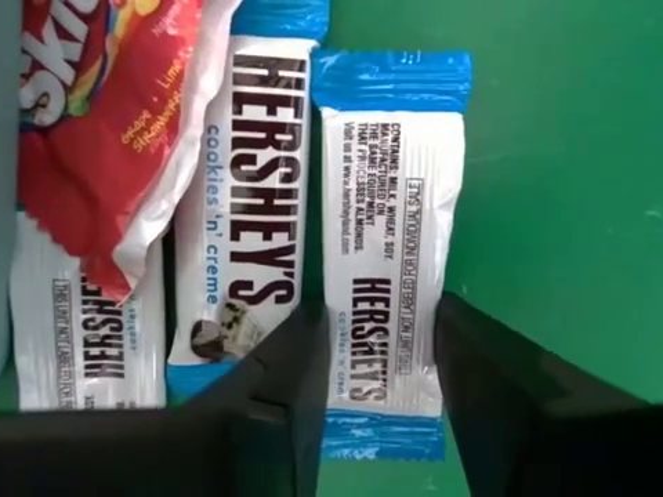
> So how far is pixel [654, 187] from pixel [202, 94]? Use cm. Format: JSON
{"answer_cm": 10.5}
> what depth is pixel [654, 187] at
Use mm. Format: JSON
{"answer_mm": 107}
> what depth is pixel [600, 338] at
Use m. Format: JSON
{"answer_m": 0.116}
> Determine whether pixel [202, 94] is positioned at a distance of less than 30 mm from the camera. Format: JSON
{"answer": false}
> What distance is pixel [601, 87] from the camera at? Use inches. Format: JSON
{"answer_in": 3.9}
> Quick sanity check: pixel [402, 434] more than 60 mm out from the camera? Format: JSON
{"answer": true}
